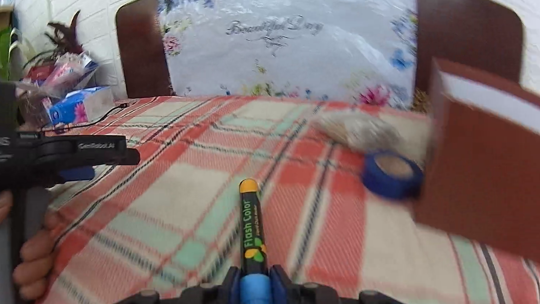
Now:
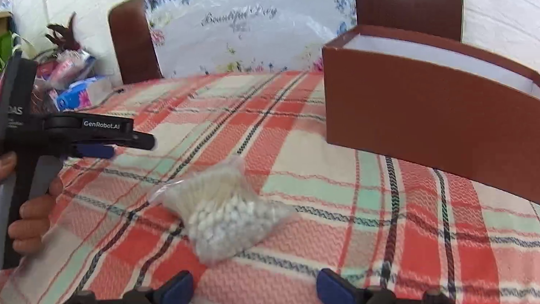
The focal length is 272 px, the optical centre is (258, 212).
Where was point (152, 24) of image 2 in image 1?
[166, 29]
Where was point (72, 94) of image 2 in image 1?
[68, 106]
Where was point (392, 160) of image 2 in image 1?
[489, 254]
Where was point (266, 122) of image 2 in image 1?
[328, 182]
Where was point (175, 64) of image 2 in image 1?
[190, 79]
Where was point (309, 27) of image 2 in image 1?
[360, 50]
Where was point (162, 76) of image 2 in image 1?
[173, 93]
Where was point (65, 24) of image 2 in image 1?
[68, 23]
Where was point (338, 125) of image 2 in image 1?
[437, 206]
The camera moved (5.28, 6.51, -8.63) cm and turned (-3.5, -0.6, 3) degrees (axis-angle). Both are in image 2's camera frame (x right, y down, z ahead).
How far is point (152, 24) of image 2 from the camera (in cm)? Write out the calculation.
Same point in image 1: (166, 29)
Lens distortion: too large to triangulate
Depth ≈ 50.5 cm
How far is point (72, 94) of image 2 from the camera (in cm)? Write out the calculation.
Same point in image 1: (68, 106)
Lens distortion: too large to triangulate
Depth ≈ 51.4 cm
